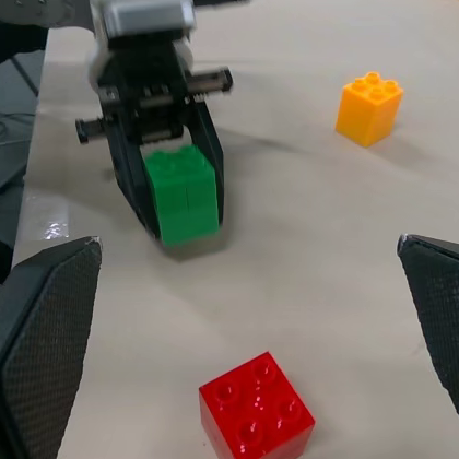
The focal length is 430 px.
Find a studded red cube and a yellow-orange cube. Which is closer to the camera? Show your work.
Studded red cube: at (257, 423), depth ≈ 14.6 cm
Yellow-orange cube: at (372, 98), depth ≈ 28.8 cm
Depths: 14.6 < 28.8
Closer to the camera: studded red cube
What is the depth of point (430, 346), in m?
0.09
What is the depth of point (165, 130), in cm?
24.8
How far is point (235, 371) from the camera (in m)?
0.16
